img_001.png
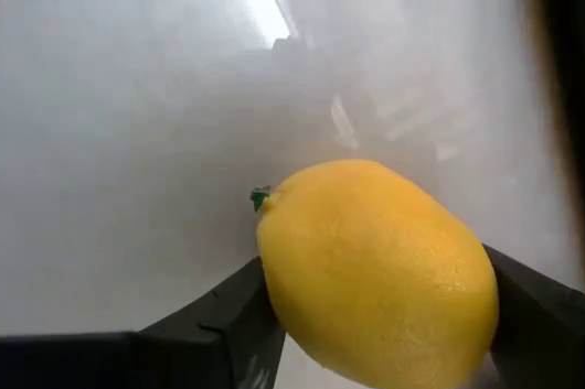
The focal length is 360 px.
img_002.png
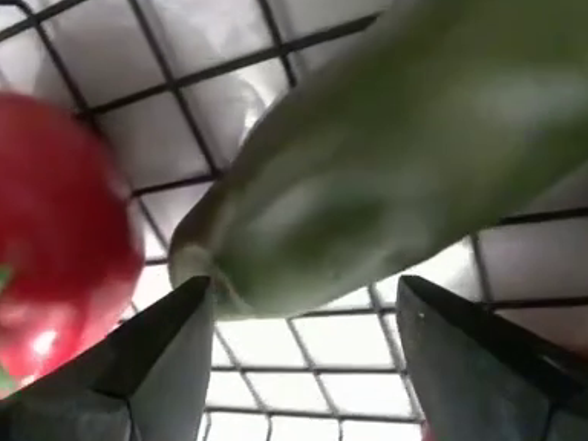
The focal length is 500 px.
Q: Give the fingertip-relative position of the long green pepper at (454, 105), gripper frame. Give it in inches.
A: 1.0 inches to the right, then 1.7 inches up, then 0.3 inches back
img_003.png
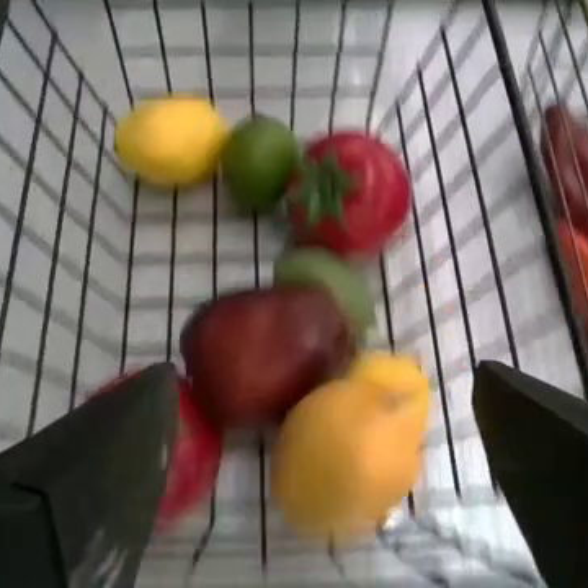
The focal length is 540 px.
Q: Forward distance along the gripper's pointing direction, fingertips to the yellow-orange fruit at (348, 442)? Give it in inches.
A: 2.8 inches
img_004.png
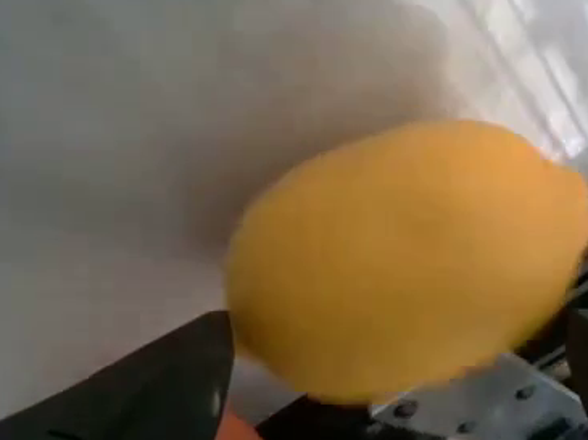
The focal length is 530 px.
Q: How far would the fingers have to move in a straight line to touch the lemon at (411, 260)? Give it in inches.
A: 0.7 inches
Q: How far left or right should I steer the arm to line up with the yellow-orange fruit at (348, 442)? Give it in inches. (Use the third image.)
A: 0.7 inches to the right
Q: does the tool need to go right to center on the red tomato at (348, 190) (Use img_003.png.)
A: yes
